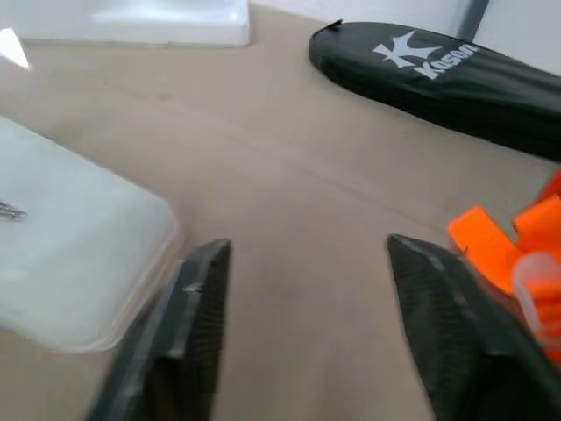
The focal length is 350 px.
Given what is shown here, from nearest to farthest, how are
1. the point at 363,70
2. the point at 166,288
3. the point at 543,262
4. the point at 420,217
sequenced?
1. the point at 166,288
2. the point at 543,262
3. the point at 420,217
4. the point at 363,70

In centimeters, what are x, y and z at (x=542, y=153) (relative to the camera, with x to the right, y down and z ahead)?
(24.1, -5.2, 31.0)

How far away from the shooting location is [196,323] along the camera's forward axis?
64 millimetres

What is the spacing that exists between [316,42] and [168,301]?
41.4cm

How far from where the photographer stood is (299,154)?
283 millimetres

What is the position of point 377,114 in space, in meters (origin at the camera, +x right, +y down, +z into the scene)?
(0.103, -0.097, 0.350)

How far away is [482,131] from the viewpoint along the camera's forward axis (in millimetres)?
325

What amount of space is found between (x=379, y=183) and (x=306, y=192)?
0.06 m

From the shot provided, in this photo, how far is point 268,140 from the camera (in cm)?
29.6

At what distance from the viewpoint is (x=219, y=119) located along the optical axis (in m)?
0.31

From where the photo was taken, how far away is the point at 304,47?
1.534ft

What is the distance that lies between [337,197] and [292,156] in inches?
2.22

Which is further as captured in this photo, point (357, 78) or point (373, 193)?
point (357, 78)

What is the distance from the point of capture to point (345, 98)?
370 millimetres

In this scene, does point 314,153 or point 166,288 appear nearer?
point 166,288

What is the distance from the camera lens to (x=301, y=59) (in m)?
0.44

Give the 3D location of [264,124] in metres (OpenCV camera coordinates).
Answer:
(-0.011, -0.078, 0.315)

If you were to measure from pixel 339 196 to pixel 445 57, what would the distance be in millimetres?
267

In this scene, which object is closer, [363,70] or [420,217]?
[420,217]

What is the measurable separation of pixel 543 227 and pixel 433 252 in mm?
133

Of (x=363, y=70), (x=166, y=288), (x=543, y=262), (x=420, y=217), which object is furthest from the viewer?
(x=363, y=70)

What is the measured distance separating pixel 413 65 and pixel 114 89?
316 mm

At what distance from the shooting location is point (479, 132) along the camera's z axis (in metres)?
0.33
